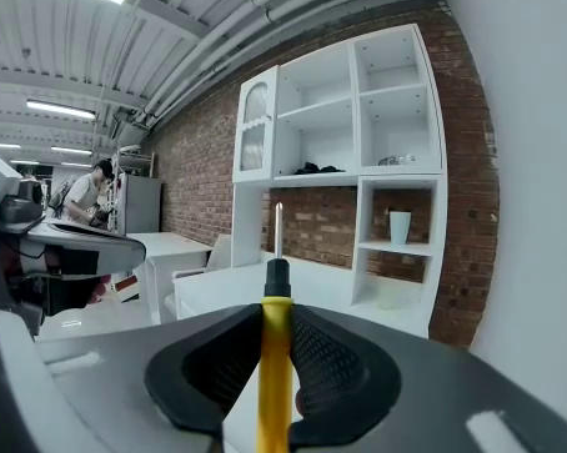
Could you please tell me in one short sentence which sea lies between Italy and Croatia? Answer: The Adriatic Sea lies between Italy and Croatia.
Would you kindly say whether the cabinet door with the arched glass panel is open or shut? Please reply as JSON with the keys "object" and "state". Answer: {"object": "cabinet door", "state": "shut"}
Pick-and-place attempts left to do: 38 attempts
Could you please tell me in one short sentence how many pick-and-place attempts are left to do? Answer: There are 38 attempts left to do.
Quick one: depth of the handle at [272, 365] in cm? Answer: about 10.0 cm
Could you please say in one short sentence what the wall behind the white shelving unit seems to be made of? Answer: It seems to be made of brick.
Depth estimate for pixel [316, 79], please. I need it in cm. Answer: about 88.4 cm
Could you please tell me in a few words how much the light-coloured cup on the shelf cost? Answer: Can't tell from the photo.
